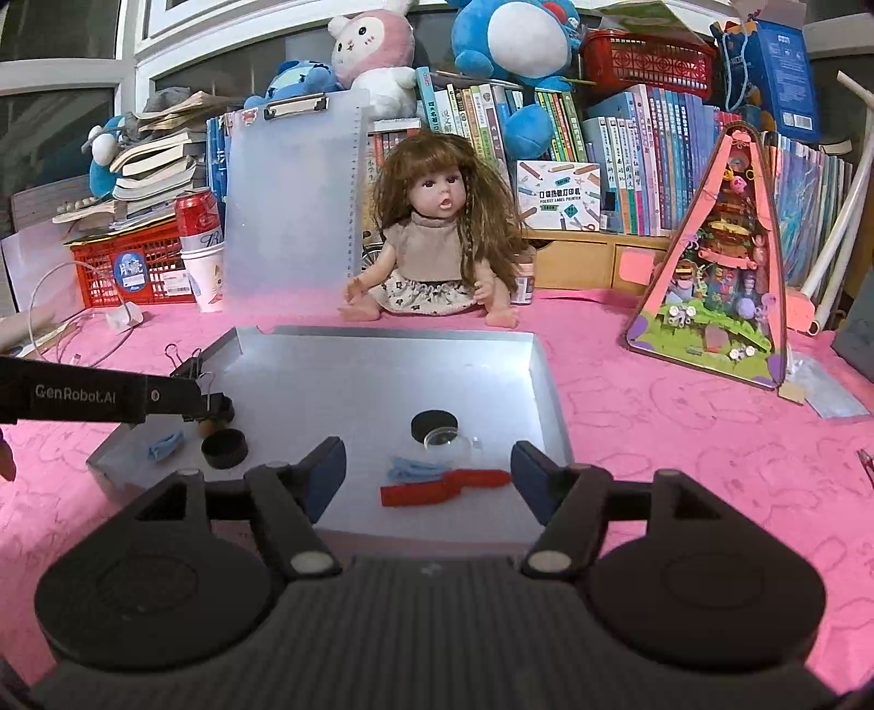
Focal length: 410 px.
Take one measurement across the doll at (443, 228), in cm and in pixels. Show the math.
True size ≈ 18.0 cm
Opposite edges: (377, 225), (520, 233)
Size in the image = √((520 − 377)² + (233 − 225)²) = 143 px
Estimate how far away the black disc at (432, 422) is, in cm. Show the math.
True size ≈ 3.3 cm
Opposite edges: (411, 433), (451, 414)
Size in the image = √((451 − 411)² + (433 − 414)²) = 44 px
Depth = focal length × true size / size in the image = 410 × 3.3 / 44 = 30.8 cm
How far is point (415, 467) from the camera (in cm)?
24.3
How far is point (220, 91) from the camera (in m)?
0.72
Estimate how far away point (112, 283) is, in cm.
61.8
